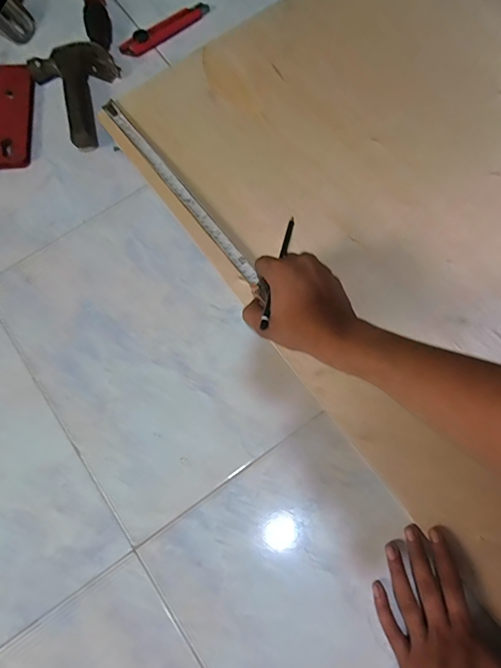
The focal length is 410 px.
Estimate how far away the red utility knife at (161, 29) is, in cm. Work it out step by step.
Edges: (121, 52), (208, 5)
True span parallel to the image plane ≈ 15.3 cm
Apparent span = √((208 − 121)² + (52 − 5)²) = 99 px
Distance = focal length × true span ÷ apparent span = 410 × 15.3 ÷ 99 = 63.4 cm
